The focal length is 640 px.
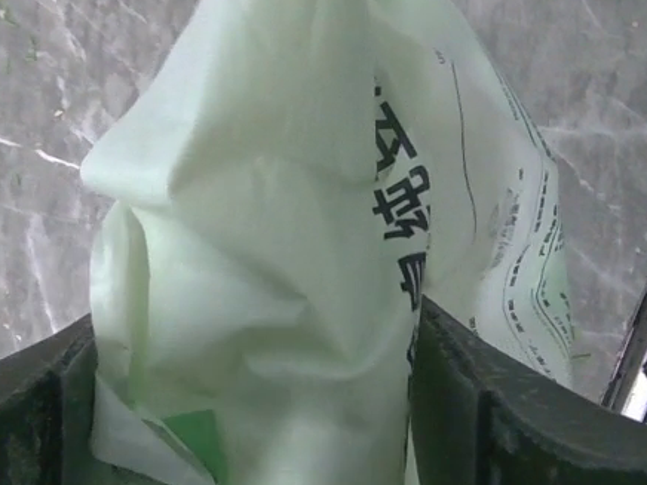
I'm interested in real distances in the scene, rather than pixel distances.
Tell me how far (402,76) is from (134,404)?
0.281ft

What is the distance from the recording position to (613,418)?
0.079m

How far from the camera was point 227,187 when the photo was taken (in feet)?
0.302

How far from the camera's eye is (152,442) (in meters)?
0.100

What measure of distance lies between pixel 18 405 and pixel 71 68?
305 millimetres

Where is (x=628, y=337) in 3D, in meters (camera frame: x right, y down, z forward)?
(0.134, 0.042, 0.285)

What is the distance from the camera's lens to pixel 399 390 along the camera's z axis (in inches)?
4.34

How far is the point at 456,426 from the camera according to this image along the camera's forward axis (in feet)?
0.299

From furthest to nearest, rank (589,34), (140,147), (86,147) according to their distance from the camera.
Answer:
(86,147) → (589,34) → (140,147)

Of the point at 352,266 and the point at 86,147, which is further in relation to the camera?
the point at 86,147

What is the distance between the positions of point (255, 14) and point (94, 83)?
280 millimetres

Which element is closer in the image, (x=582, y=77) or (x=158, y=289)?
(x=158, y=289)

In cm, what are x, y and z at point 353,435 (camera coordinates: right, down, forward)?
(0.5, 3.1, 10.4)

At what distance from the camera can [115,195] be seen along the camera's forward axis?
0.305ft

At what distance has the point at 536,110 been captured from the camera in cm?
28.5

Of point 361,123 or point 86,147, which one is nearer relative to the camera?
point 361,123

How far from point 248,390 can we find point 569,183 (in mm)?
224

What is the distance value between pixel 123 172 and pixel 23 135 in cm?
30.6

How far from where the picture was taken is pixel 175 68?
9.3 centimetres

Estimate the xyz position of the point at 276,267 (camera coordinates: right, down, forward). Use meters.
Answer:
(-0.007, 0.004, 0.095)

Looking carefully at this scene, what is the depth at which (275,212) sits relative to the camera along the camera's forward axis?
0.095 meters

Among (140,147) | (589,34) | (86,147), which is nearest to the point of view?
(140,147)
